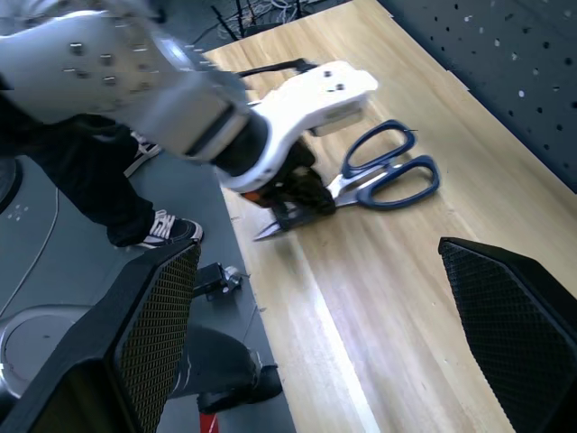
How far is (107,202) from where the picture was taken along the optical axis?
100.5cm

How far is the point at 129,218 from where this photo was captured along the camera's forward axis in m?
1.073

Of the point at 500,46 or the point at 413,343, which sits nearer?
the point at 413,343

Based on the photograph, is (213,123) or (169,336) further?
(213,123)

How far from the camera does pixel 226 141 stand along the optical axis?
0.225 metres

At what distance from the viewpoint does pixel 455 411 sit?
0.244 meters

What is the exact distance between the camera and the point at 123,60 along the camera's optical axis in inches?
6.63

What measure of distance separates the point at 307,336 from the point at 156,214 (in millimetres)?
971

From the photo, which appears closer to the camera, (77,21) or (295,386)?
(77,21)

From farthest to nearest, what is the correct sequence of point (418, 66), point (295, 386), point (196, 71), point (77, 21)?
point (418, 66) → point (295, 386) → point (196, 71) → point (77, 21)

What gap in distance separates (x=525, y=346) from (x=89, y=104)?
19.8cm

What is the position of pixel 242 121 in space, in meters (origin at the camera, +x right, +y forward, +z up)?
(-0.026, 0.224, 0.060)

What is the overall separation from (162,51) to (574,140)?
1.037ft

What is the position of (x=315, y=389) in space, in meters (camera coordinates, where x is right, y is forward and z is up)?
(0.024, 0.264, -0.129)

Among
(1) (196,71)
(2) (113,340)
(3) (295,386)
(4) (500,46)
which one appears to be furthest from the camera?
(4) (500,46)

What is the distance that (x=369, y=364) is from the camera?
0.873ft

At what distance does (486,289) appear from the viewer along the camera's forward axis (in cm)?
8.1

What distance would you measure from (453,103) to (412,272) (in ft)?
0.674

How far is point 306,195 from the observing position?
0.935 ft

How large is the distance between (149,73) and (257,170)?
0.090m

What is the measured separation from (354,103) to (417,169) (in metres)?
0.144

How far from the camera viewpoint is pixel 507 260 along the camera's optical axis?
0.076 meters

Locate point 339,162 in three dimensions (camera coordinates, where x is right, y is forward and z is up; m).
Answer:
(0.058, 0.367, 0.055)
